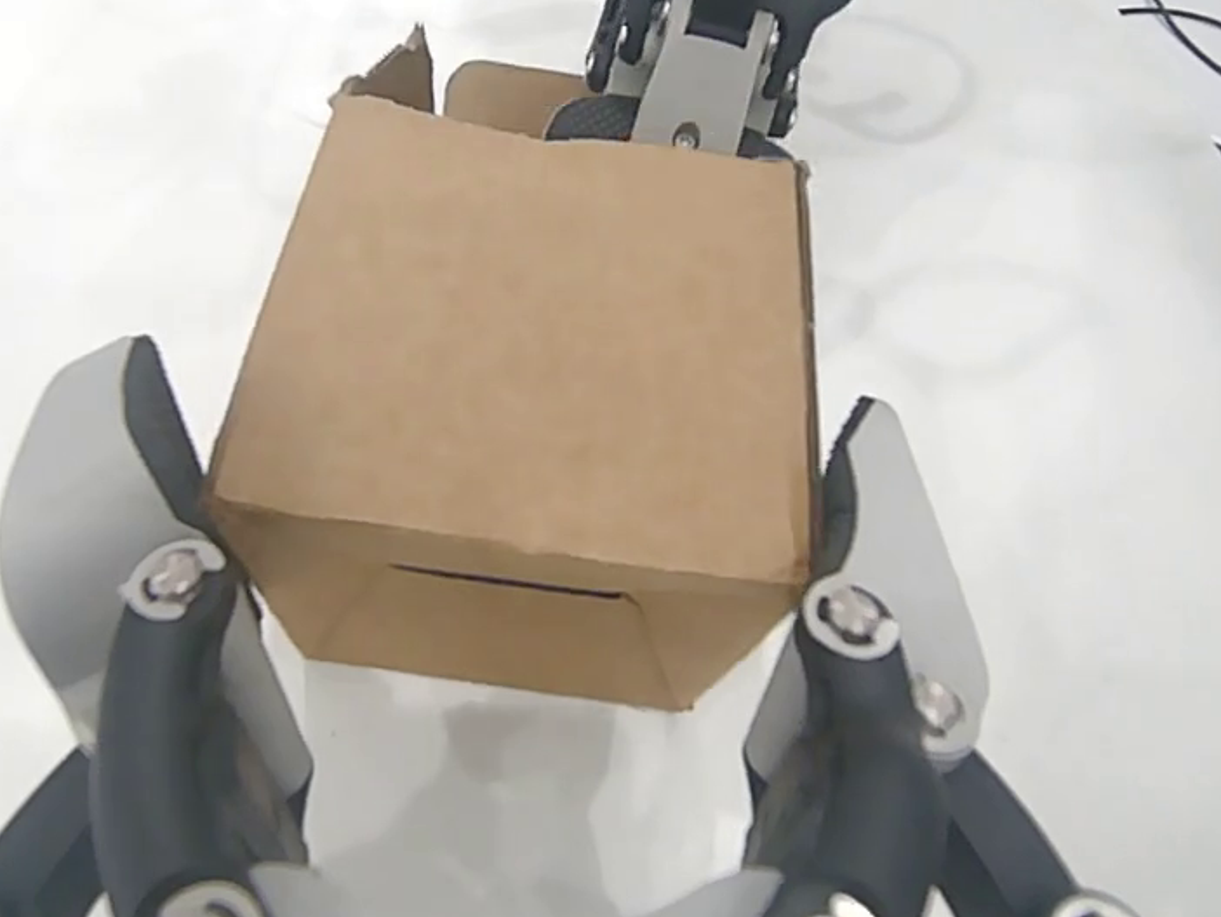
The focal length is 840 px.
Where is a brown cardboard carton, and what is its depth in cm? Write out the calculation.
Location: (520, 437)
Edges: (259, 315), (812, 474)
Apparent size = √((812 − 259)² + (474 − 315)²) = 575 px
True size ≈ 7.8 cm
Distance = focal length × true size / apparent size = 840 × 7.8 / 575 = 11.4 cm
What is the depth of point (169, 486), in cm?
9.9
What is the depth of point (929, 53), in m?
0.29
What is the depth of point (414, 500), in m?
0.10
